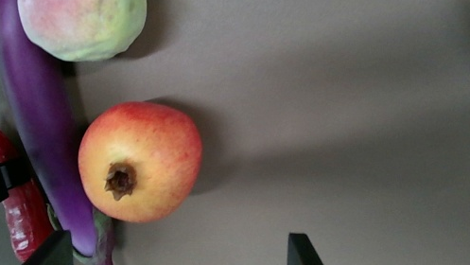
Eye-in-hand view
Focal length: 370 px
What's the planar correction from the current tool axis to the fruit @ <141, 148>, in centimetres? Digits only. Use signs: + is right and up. [-2.7, 3.1]
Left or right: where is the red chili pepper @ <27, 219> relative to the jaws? left
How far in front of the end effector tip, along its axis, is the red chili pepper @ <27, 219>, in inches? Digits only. 4.4
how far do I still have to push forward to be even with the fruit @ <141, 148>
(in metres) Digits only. 0.049
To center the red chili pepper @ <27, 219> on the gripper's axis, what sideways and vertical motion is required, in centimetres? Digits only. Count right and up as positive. [-12.6, -3.9]
